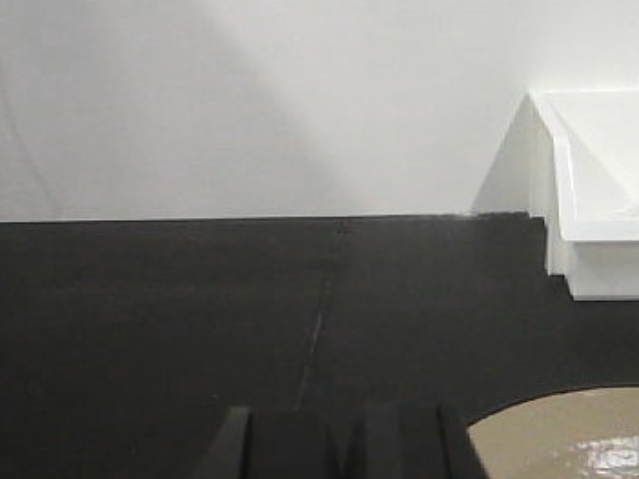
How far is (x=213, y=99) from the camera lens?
83.7 cm

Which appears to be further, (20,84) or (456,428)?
(20,84)

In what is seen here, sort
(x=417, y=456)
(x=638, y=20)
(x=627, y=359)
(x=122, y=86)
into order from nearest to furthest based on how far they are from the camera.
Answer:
(x=417, y=456) < (x=627, y=359) < (x=638, y=20) < (x=122, y=86)

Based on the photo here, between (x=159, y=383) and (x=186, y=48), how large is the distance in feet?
1.214

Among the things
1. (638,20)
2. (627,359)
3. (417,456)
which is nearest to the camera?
(417,456)

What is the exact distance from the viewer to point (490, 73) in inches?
31.54

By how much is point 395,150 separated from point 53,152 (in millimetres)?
326

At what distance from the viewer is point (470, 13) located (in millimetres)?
786

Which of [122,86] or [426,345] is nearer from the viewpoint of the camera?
[426,345]

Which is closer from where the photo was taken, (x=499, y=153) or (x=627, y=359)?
(x=627, y=359)

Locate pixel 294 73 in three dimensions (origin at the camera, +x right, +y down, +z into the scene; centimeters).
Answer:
(-2.3, -15.0, 82.1)

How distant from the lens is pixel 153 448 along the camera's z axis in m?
0.497

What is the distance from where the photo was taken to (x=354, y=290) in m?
0.684

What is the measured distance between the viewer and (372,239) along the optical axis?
789 millimetres

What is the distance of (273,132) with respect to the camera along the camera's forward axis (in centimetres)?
84.1

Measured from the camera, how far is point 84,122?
33.75 inches

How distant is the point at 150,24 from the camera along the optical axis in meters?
0.821

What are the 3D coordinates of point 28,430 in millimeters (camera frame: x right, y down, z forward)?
(-166, 109, 523)

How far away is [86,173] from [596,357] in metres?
0.524

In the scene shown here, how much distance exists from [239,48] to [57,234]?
0.244 meters

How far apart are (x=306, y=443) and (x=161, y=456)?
0.401 metres

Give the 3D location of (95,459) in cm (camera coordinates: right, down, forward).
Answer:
(-12.0, 11.9, 49.1)

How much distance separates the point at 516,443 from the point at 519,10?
1.597 feet
